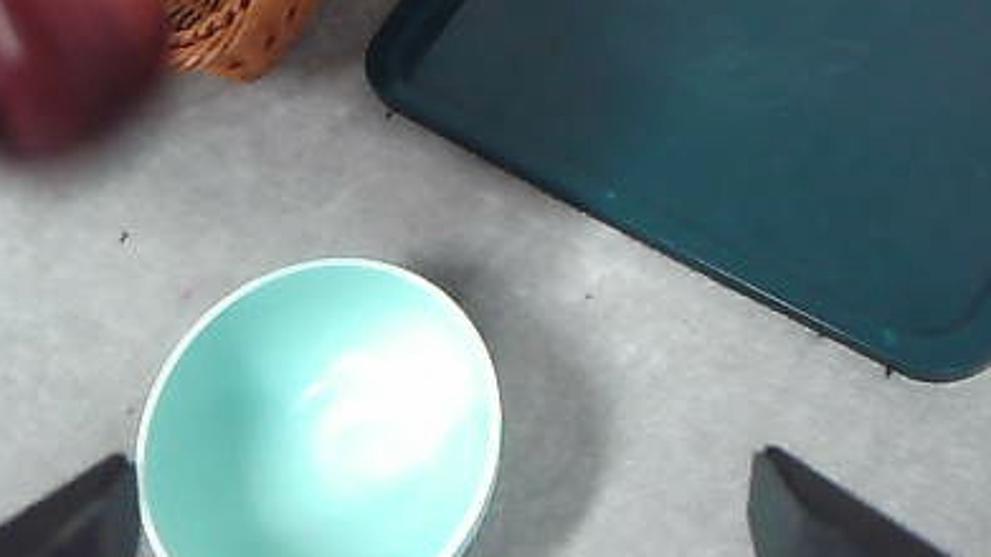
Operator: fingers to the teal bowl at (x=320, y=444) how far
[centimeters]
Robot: Approximately 29.7 cm
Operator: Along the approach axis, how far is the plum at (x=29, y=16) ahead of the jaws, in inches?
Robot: Approximately 4.7 in
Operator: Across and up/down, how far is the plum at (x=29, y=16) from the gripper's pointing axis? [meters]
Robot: Left by 0.082 m, up by 0.027 m
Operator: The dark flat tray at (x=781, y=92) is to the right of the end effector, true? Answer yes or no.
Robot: Yes
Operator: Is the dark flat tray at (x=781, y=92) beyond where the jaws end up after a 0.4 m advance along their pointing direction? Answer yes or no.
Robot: No
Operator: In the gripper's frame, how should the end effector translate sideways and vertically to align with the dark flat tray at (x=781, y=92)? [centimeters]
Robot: Right by 12.7 cm, down by 4.1 cm
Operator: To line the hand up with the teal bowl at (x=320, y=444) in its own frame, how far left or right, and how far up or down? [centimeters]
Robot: Left by 4.5 cm, down by 15.4 cm
